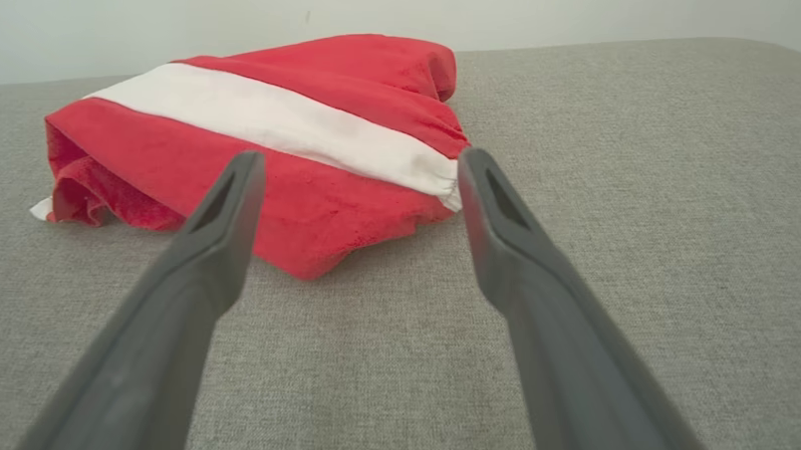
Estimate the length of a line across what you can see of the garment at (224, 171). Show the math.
True span ≈ 20.6 cm
Opposite edges: (52, 196), (465, 137)
Apparent span = √((465 − 52)² + (196 − 137)²) = 417 px
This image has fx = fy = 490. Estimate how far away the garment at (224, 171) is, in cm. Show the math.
Depth = focal length × true span / apparent span = 490 × 20.6 / 417 = 24.2 cm
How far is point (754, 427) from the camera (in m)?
0.163
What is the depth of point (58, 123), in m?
0.236
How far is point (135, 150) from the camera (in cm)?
22.7
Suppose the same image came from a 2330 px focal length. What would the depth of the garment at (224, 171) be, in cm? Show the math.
Depth = focal length × true span / apparent span = 2330 × 20.6 / 417 = 115.1 cm
